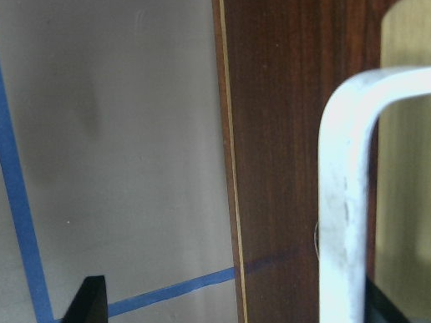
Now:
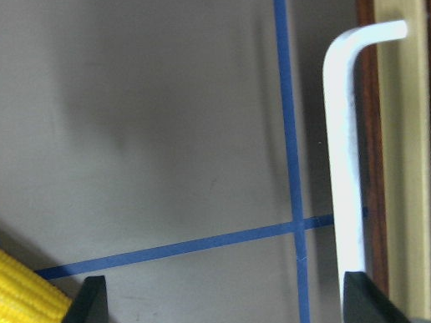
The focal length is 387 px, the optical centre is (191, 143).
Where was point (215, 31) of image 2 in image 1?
out of view
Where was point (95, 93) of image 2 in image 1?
out of view
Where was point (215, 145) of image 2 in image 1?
out of view
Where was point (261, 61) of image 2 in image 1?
out of view
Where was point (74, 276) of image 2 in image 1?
out of view
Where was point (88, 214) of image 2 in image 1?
out of view
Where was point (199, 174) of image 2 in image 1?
out of view
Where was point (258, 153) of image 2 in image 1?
out of view
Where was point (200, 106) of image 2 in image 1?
out of view
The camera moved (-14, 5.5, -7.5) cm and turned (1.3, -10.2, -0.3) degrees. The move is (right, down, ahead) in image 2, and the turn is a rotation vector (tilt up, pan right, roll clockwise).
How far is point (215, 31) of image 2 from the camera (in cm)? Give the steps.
Match in image 1: out of view, so can't triangulate
Estimated depth ≈ 29.1 cm
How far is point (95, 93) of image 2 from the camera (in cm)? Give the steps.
Match in image 1: out of view, so can't triangulate
Estimated depth ≈ 28.3 cm
